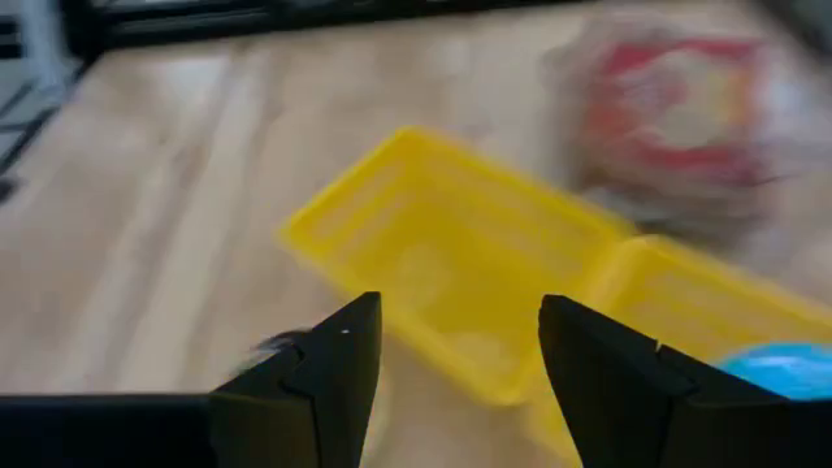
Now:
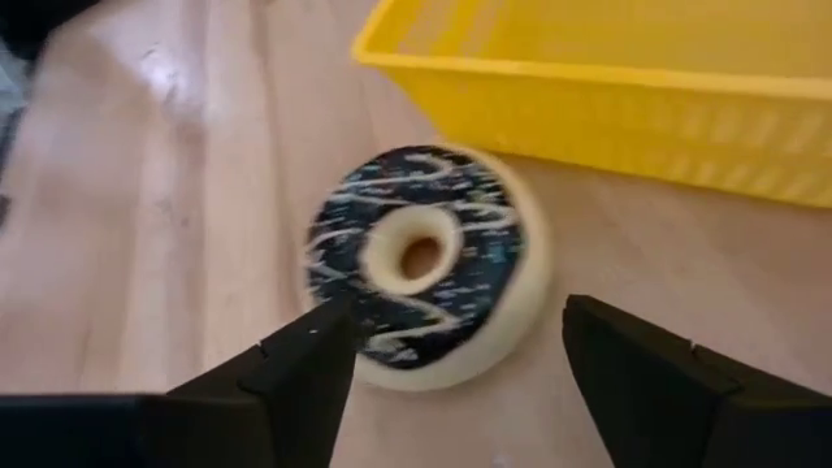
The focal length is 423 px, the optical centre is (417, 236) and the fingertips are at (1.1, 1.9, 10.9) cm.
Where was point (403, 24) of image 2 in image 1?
[317, 221]
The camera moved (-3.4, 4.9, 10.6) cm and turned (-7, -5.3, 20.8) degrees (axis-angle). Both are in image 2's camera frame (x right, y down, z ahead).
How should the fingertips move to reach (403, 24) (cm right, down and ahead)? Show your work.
Match in image 1: (317, 221)
Lens distortion: small
With the camera's turn undone = (317, 221) rotated by (7, 5.3, -20.8) degrees = (348, 200)
Disparity in y = 200 - 24 = 176 px
Pixels from centre = 200 - 236 = -36 px
Depth = (focal length * move down - pixels from centre * move ahead) / disparity = (423 * 4.9 - (-36) * 10.6) / 176 = (2072.7 - (-381.6)) / 176 = 2454.3 / 176 = 13.9 cm
Right of the camera = (x - centre x) * depth / focal length = (403 - 417) * 13.9 / 423 = -0.5 cm
Down from the camera = (y - centre y) * depth / focal length = (24 - 236) * 13.9 / 423 = -7.0 cm
From the fingertips = (right, down, depth) - fingertips = (-0.5, -7.0, 13.9) - (1.1, 1.9, 10.9) = (-1.6, -8.9, 3.0) cm
Is that point where the fingertips would close? no
